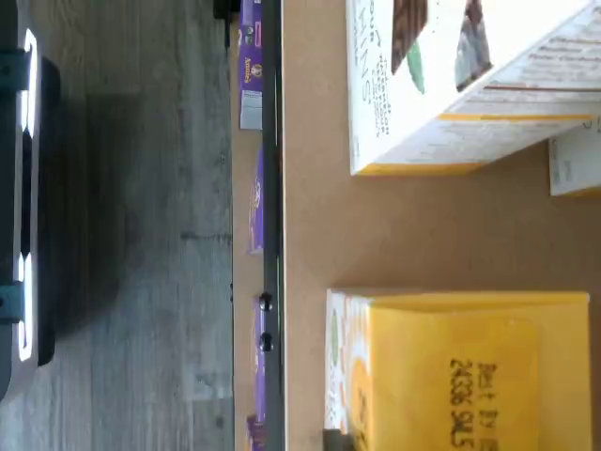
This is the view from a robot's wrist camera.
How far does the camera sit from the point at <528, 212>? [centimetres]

It's 25.8 cm away.

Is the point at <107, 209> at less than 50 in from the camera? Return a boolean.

true

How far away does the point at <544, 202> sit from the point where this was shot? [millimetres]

260 mm, roughly.

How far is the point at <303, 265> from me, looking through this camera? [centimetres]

Around 24.1 cm.

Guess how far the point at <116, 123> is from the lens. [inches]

The depth is 37.1 in.

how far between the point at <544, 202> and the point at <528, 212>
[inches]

My estimate is 0.4 in.

